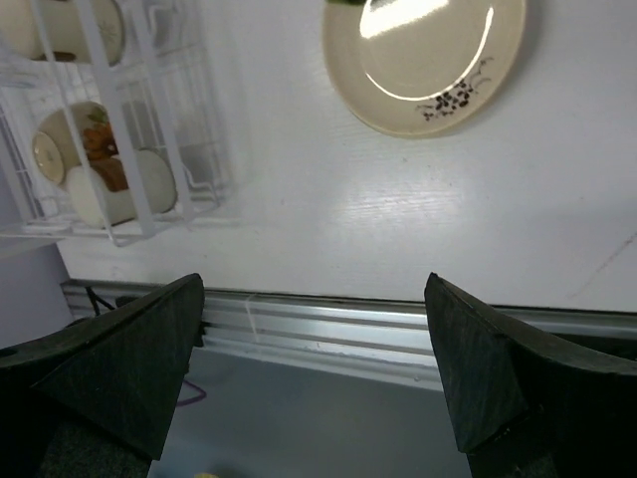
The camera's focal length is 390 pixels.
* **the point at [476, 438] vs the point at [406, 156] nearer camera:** point at [476, 438]
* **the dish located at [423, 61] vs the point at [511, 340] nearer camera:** point at [511, 340]
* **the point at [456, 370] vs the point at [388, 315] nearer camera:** point at [456, 370]
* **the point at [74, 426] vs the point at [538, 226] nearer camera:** point at [74, 426]
